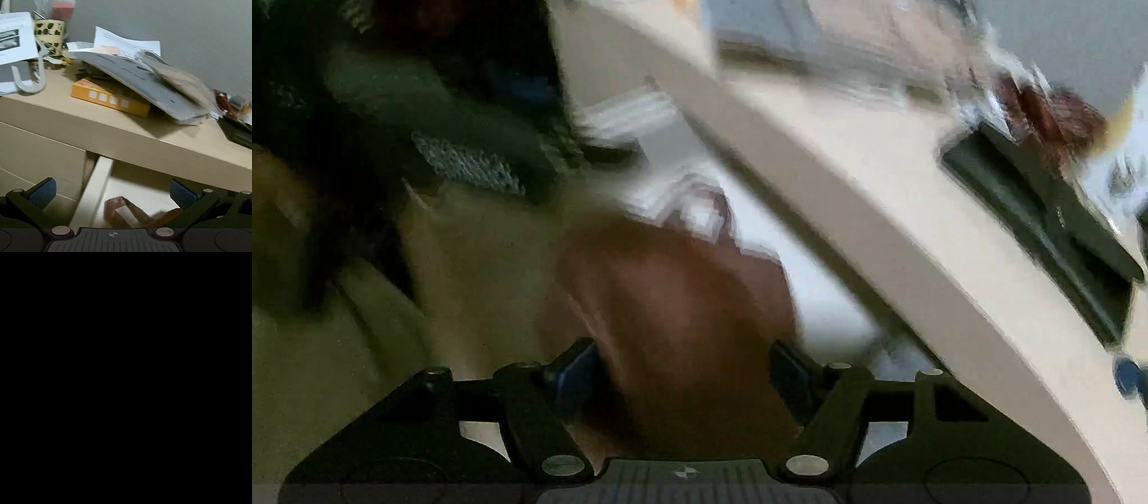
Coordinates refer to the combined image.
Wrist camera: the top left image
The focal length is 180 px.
What's the z-distance of the drawer located at (x=99, y=180) from the camera?
A) 429 mm
B) 198 mm
C) 92 mm
D) 929 mm
Answer: B) 198 mm
how far away is the yellow box located at (x=111, y=97) from the camera in this shot
A) 121 mm
B) 238 mm
Answer: B) 238 mm
Estimate, in the real 3D scene, the distance from the yellow box located at (x=111, y=97) to the drawer located at (x=99, y=180).
A) 111 mm
B) 53 mm
Answer: A) 111 mm
How much more depth does pixel (x=249, y=65) have than the patterned cup located at (x=48, y=33)?
A) 254 mm
B) 158 mm
C) 98 mm
Answer: C) 98 mm
between pixel (x=158, y=168) and pixel (x=193, y=215) which is further from camera
A) pixel (x=193, y=215)
B) pixel (x=158, y=168)
Answer: B) pixel (x=158, y=168)
